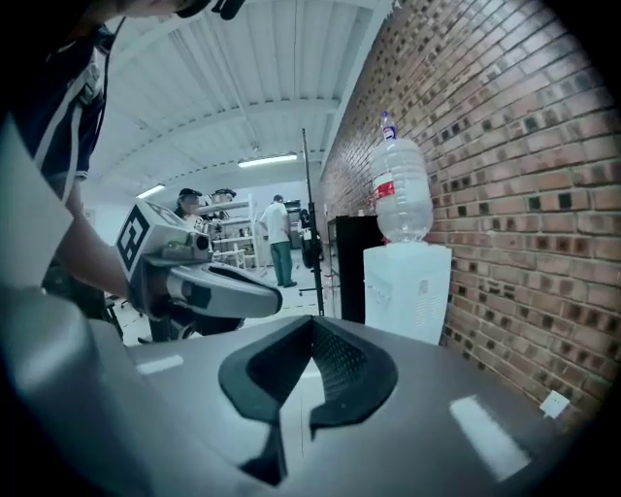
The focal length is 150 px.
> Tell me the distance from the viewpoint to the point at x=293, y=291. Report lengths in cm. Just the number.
238.5
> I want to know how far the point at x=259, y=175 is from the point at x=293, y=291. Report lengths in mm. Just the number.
2996
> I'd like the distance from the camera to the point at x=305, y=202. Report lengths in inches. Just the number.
151.3
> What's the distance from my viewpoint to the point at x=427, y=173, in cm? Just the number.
60.3
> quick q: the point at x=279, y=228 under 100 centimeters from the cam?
no
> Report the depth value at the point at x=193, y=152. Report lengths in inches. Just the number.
86.5
